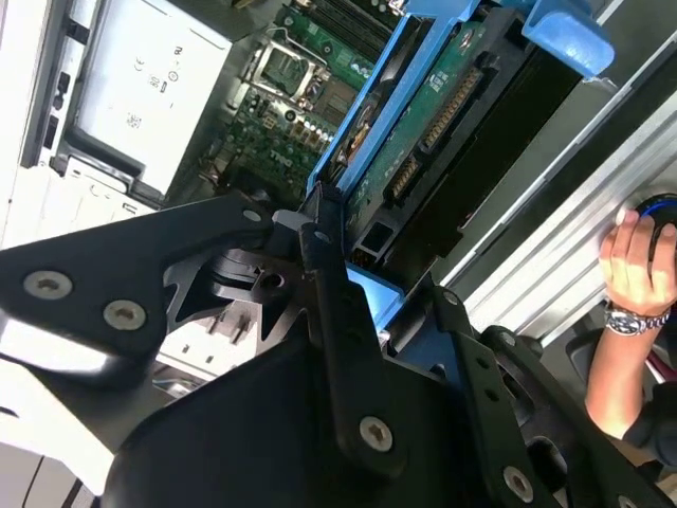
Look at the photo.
In this picture, how far from the camera is point (18, 71)? Round it.
=> That's 27 centimetres.
Tell me how far into the scene point (508, 115) sits, measured from the camera. Round it.
=> Close to 11 centimetres.
What's the camera depth reading for point (292, 23)? Round it.
=> About 39 centimetres from the camera.
Point (282, 287) or point (550, 181), which one's closer?
=> The nearer one is point (282, 287).
What depth does the camera see point (181, 88) at? Round it.
=> 29 centimetres or so.
